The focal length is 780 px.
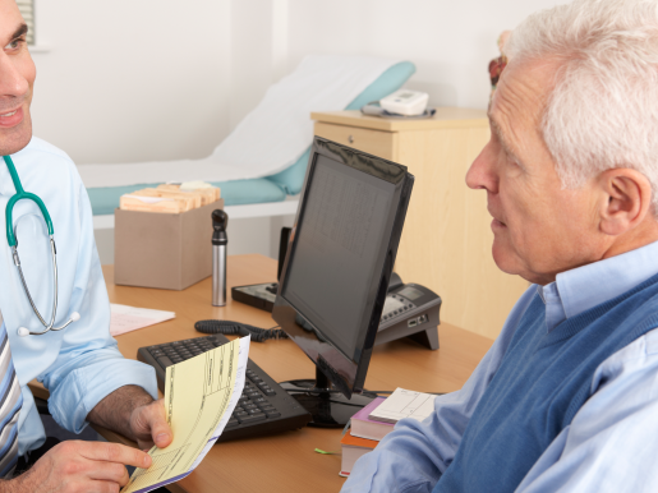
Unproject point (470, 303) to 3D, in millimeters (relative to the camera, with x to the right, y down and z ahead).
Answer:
(553, 222, 3081)

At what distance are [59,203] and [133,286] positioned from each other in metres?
0.68

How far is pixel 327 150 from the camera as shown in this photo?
4.57 ft

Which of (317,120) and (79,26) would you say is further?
(79,26)

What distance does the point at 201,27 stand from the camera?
5021 mm

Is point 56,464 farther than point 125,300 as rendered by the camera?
No

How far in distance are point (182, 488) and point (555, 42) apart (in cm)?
77

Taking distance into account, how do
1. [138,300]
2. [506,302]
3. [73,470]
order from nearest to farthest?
[73,470]
[138,300]
[506,302]

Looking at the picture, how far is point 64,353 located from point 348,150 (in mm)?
672

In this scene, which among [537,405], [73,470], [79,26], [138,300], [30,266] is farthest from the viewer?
[79,26]

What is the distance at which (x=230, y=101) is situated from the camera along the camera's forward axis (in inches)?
206

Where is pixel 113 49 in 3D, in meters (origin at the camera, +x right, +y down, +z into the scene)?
(-1.33, -1.22, 4.75)

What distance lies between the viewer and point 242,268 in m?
2.29

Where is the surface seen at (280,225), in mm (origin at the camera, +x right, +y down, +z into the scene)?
(-298, -129, 4764)

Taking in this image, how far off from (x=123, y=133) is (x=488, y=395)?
4.28 m

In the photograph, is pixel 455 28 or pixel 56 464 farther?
pixel 455 28

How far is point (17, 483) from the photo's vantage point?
3.58ft

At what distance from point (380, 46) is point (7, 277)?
9.79 ft

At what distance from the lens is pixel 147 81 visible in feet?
16.1

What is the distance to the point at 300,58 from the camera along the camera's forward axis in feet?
15.4

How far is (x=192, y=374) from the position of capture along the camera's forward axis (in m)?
1.14

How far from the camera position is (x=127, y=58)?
4.80 metres

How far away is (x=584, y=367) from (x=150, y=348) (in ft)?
3.44
